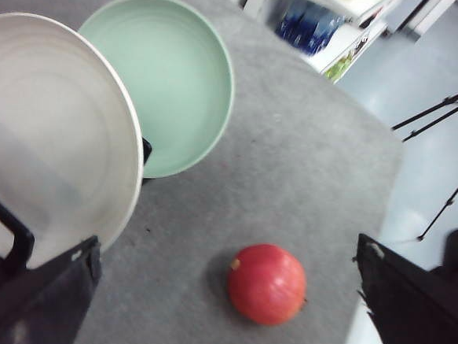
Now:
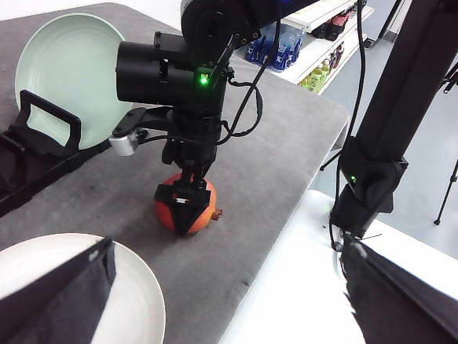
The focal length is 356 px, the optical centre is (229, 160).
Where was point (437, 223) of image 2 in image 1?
[421, 238]
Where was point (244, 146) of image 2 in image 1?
[308, 183]
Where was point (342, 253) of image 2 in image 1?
on the gripper
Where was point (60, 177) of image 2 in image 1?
hidden
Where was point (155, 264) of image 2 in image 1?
out of view
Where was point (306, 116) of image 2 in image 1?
[368, 147]
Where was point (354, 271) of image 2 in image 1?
on the gripper
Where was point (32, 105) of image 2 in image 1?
hidden
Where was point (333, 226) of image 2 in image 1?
hidden
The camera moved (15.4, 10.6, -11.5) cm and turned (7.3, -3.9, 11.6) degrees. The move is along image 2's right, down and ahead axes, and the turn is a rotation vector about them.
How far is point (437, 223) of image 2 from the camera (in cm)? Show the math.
Match in image 1: (421, 238)
Lens distortion: small
With the camera's turn undone = (421, 238) rotated by (-7.3, 3.9, -11.6) degrees = (478, 245)
Shift in x = 478 - 437 = 41 px
Pixels from centre = 478 - 229 = 249 px
Depth = (focal length × move right - pixels from centre × move ahead) / shift = (356 × 15.4 - 249 × (-11.5)) / 41 = (5482.4 - (-2863.5)) / 41 = 8345.9 / 41 = 203.6 cm
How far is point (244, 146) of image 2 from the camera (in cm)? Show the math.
Match in image 1: (308, 183)
Lens distortion: small
With the camera's turn undone = (308, 183) rotated by (-7.3, 3.9, -11.6) degrees = (343, 210)
Shift in x = 343 - 244 = 99 px
Pixels from centre = 343 - 229 = 114 px
Depth = (focal length × move right - pixels from centre × move ahead) / shift = (356 × 15.4 - 114 × (-11.5)) / 99 = (5482.4 - (-1311)) / 99 = 6793.4 / 99 = 68.6 cm
